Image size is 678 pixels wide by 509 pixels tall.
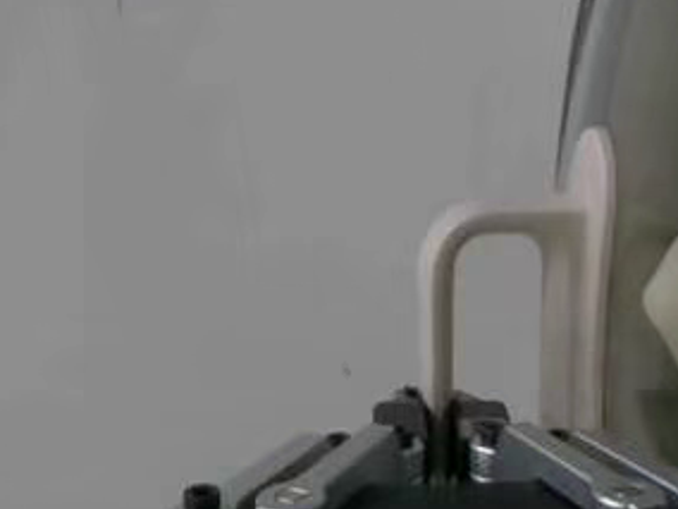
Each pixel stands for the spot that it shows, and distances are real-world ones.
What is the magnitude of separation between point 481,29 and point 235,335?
240mm

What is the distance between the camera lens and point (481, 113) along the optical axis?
46.2 cm

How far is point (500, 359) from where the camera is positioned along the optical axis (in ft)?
1.600

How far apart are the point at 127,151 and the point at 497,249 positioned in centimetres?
23.4

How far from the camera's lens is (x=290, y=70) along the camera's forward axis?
1.534ft

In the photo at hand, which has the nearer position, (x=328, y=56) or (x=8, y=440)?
(x=328, y=56)

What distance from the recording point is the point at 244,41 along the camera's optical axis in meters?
0.467

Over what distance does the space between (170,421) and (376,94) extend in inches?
9.64

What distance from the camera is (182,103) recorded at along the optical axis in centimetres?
47.8

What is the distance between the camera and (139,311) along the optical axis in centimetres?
50.3

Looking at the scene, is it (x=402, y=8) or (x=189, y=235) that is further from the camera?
(x=189, y=235)

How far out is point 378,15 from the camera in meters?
0.457

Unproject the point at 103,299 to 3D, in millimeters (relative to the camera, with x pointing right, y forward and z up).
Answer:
(-146, 504, -28)

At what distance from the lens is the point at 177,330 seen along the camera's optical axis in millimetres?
503

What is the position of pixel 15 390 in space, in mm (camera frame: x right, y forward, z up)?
(-206, 521, -87)

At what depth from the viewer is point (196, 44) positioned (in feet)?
1.545

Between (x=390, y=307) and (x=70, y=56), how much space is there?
247 mm

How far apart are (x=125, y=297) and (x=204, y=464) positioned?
0.390 ft

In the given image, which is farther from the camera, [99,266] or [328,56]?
[99,266]

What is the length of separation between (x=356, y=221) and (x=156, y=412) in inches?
7.04

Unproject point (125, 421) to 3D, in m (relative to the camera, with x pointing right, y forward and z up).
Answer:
(-0.136, 0.518, -0.107)
